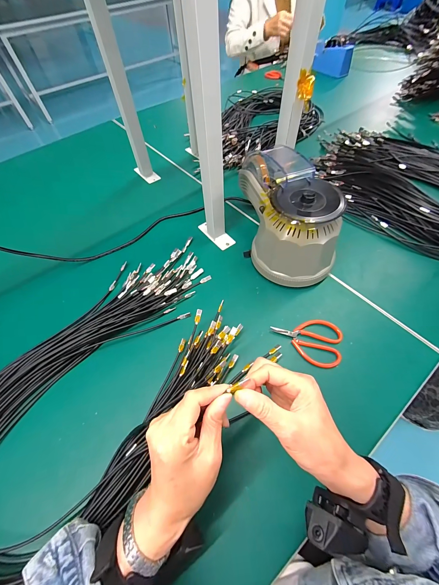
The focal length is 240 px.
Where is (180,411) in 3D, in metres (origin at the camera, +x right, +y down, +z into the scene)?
(-0.033, 0.100, 0.199)

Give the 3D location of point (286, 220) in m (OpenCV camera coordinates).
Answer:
(0.109, -0.117, 0.386)

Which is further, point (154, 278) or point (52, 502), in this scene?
point (154, 278)

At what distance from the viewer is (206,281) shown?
48.1cm

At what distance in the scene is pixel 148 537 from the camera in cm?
19.8

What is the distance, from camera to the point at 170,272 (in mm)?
492

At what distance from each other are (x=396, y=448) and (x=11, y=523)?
2.128m

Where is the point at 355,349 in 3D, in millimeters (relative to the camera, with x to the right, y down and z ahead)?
(226, 94, 396)

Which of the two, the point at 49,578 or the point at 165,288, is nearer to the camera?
the point at 49,578

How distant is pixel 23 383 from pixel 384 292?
2.133ft

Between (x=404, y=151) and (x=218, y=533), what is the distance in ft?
3.032

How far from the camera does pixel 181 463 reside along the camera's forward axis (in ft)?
0.616

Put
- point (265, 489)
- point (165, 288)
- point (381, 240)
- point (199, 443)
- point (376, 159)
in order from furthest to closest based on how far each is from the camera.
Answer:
point (376, 159)
point (381, 240)
point (165, 288)
point (265, 489)
point (199, 443)

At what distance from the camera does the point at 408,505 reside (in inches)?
8.92

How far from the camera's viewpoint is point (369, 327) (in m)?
0.404

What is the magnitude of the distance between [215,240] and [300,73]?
1.046ft

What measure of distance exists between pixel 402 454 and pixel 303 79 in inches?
85.94

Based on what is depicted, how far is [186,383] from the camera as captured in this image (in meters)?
0.355

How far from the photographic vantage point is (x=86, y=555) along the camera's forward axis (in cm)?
21.6

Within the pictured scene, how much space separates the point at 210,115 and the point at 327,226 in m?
0.241

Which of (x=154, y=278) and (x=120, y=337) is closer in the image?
(x=120, y=337)

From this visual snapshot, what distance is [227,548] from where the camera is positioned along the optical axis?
0.907ft

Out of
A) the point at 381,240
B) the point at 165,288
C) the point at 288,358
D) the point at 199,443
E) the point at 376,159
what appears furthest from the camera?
the point at 376,159
